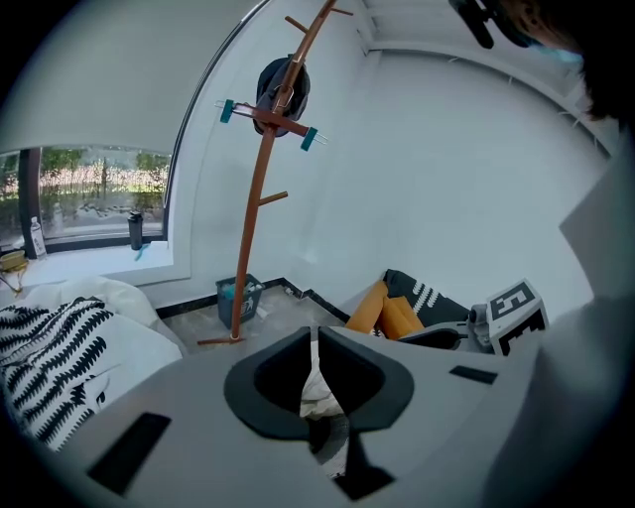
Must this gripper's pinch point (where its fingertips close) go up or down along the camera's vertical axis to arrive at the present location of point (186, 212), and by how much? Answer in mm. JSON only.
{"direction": "up", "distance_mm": 260}

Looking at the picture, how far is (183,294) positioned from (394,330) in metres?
1.176

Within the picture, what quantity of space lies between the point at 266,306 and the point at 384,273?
0.957 meters

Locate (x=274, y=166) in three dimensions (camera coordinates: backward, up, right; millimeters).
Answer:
(-849, 569, -250)

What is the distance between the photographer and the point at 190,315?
0.778m

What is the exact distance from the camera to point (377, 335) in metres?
0.669

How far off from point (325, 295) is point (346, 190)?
927 millimetres

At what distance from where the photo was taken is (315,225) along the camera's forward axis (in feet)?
4.339

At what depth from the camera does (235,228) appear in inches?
33.29

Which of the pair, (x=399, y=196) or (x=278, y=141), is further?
(x=399, y=196)

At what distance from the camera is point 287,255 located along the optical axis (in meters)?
1.353

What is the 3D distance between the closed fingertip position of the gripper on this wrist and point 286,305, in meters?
1.232

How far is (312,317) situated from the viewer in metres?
1.223

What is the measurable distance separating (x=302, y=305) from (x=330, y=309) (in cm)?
27.0

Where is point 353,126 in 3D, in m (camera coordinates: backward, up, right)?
(-1.025, 1.111, 0.341)

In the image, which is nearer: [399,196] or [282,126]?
[282,126]

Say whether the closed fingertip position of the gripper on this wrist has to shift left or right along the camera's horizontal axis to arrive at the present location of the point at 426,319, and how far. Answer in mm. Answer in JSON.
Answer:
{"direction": "right", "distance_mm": 738}

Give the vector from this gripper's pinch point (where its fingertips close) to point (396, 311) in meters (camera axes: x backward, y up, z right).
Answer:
(-0.574, -0.230, 0.414)

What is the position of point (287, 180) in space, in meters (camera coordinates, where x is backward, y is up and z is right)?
(-0.971, 0.530, -0.186)

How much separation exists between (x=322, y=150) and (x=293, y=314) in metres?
1.363

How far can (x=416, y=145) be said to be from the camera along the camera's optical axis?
819mm

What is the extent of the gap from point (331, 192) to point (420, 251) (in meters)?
0.825

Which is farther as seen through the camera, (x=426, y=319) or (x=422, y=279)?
(x=422, y=279)

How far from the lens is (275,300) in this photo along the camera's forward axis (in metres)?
1.260

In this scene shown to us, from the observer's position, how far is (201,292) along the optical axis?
826 mm
